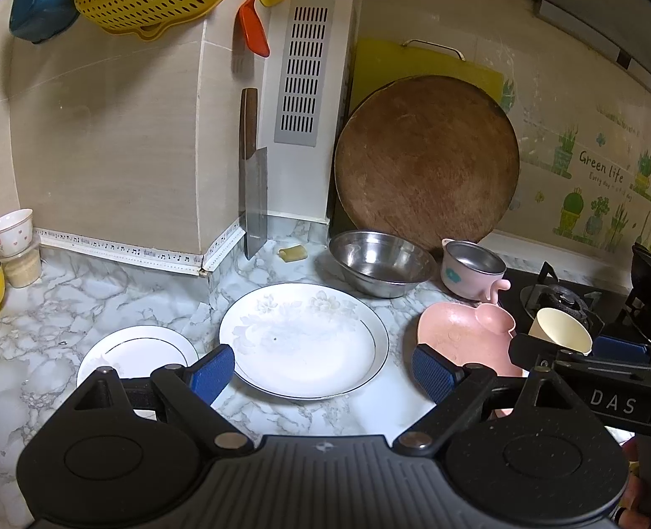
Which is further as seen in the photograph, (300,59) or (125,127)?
(300,59)

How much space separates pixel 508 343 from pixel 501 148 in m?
0.373

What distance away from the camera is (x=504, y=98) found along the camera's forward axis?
1.891 feet

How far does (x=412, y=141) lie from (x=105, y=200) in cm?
52.7

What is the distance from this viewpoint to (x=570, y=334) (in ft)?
1.304

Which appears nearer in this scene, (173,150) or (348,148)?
(173,150)

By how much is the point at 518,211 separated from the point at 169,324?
0.813 m

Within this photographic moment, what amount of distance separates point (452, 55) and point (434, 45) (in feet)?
0.145

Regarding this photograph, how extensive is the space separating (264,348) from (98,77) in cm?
44.9

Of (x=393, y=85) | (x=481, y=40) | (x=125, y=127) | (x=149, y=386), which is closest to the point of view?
(x=149, y=386)

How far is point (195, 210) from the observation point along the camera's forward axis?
0.384 metres

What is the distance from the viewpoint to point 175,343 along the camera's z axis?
35.9 cm

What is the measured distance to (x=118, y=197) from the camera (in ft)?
1.262

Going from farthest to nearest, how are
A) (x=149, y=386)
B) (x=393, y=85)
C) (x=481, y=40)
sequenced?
(x=481, y=40) > (x=393, y=85) > (x=149, y=386)

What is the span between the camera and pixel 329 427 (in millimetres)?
294

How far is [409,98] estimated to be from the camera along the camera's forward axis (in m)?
0.484

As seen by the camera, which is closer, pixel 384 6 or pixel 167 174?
pixel 167 174

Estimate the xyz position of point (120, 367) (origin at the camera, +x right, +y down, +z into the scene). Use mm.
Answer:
(-246, 123, 304)

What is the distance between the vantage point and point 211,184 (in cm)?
40.8

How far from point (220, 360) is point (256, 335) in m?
0.278

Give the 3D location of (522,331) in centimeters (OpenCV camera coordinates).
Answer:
(34.4, 11.5, 46.3)

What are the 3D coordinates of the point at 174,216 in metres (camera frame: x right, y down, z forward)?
(-0.206, -0.067, 0.391)

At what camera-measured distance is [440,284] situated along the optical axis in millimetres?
576
